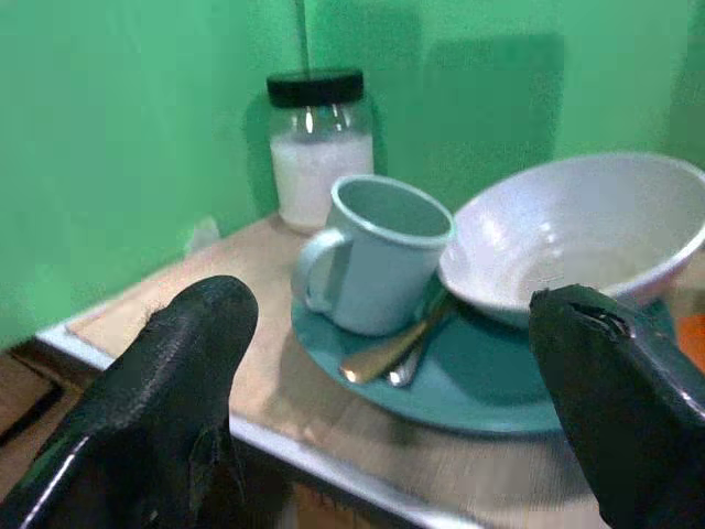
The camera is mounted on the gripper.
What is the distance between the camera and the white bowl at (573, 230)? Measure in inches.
11.6 in
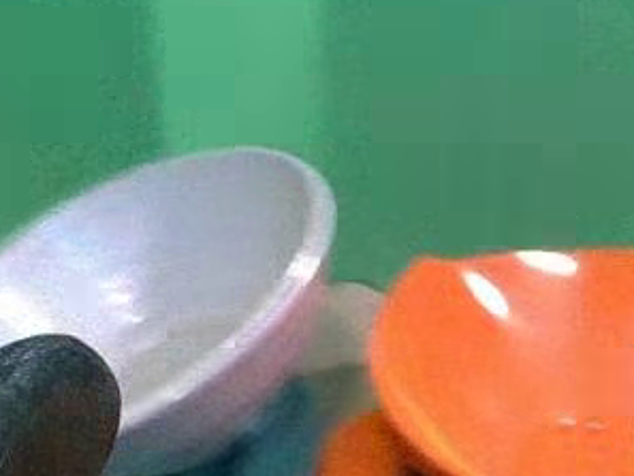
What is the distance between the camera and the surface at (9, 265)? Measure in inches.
12.2 in
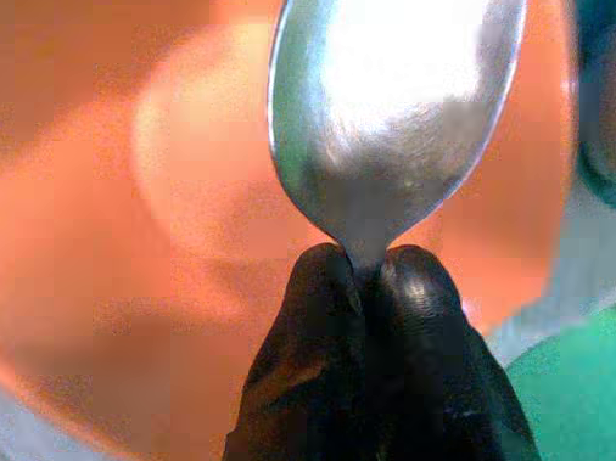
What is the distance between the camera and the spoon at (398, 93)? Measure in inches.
3.5 in
